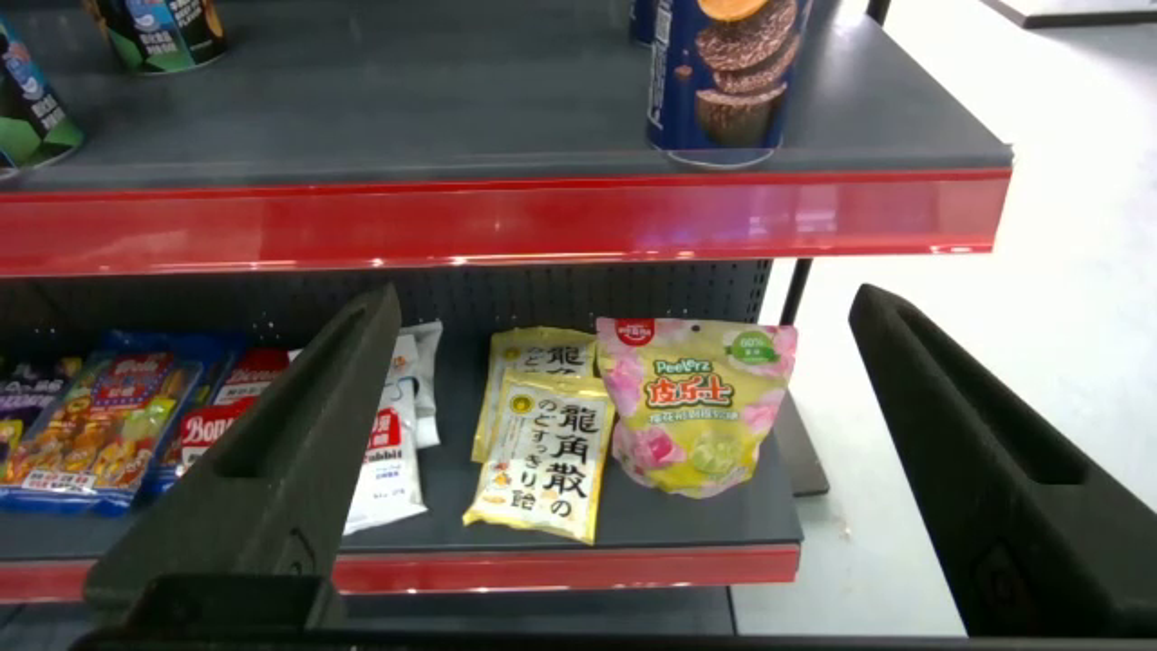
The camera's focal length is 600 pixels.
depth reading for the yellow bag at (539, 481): 0.618 metres.
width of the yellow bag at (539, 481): 0.121 metres.
